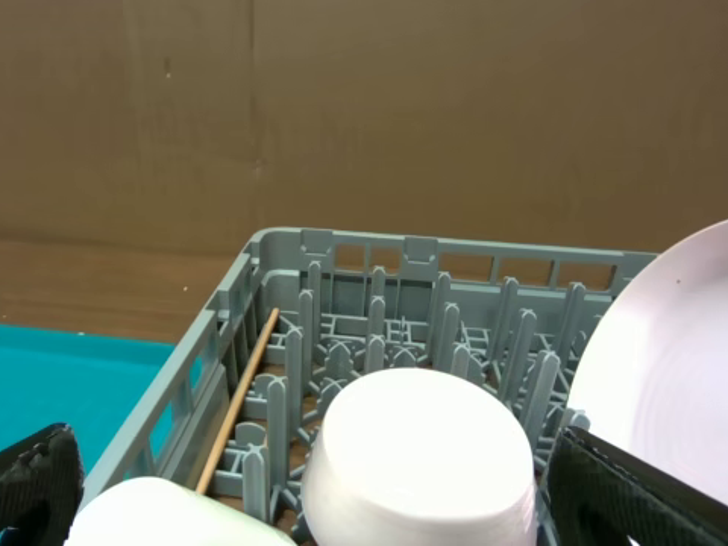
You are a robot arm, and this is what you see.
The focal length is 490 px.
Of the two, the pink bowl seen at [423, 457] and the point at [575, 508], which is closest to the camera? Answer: the point at [575, 508]
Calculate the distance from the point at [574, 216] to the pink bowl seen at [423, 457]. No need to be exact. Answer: 45 centimeters
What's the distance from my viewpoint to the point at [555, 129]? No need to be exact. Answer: 56 centimeters
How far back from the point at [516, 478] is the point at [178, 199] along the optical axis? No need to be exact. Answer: 39 centimeters
